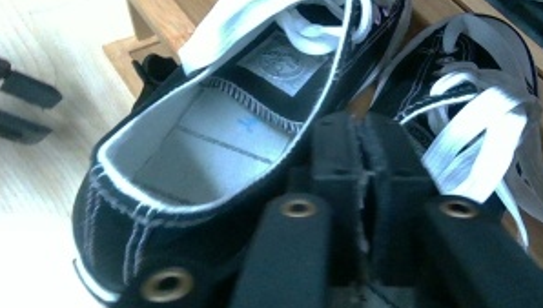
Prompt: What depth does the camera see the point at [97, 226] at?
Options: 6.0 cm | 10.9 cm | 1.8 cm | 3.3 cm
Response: 10.9 cm

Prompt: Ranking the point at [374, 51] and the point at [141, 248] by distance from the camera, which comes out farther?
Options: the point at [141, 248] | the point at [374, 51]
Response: the point at [374, 51]

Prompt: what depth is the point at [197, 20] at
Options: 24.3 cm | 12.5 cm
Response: 24.3 cm

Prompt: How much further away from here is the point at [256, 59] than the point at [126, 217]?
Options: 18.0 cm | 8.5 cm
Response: 8.5 cm

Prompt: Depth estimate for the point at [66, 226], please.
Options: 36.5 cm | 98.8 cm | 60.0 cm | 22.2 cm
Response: 36.5 cm

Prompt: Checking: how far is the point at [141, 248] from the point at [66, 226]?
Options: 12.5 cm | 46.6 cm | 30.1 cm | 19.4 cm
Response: 30.1 cm

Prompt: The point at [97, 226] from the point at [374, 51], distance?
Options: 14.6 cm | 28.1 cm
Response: 14.6 cm

